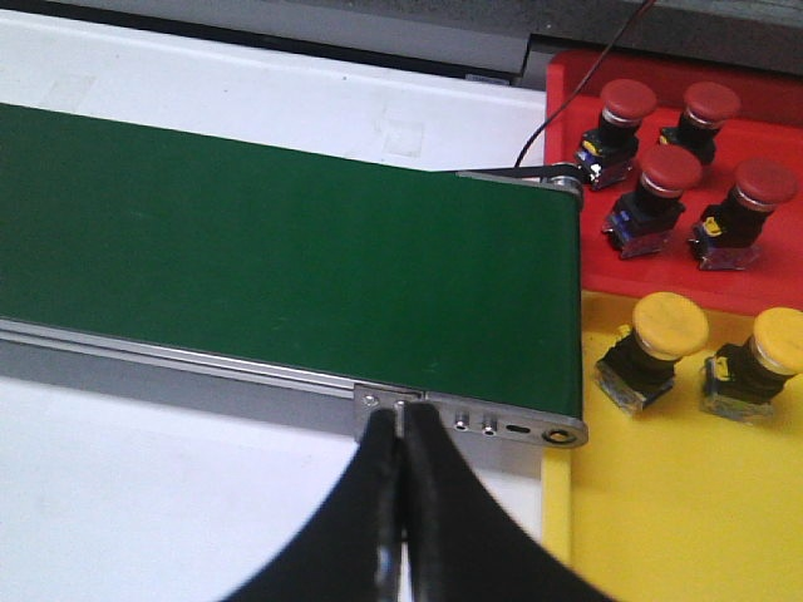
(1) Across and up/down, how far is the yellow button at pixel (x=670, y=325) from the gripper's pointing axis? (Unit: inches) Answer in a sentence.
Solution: It's 5.4 inches right and 2.3 inches down in the gripper's frame.
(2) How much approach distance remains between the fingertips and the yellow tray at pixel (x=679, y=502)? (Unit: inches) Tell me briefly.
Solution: Around 6.8 inches to go.
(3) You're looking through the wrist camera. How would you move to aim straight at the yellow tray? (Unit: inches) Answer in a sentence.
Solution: Shift 5.9 inches right and 6.1 inches down.
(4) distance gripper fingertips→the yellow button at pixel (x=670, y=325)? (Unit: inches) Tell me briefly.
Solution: 9.4 inches away.
